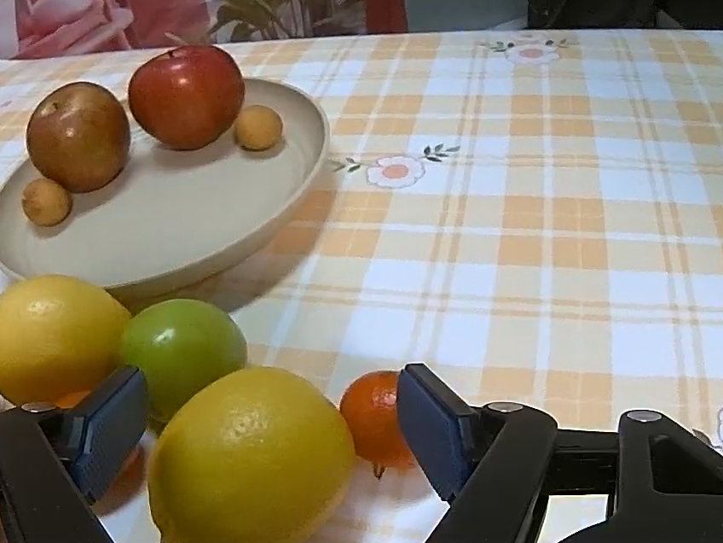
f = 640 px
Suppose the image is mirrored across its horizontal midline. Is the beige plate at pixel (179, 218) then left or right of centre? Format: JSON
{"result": "left"}
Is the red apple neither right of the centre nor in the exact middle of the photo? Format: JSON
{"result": "yes"}
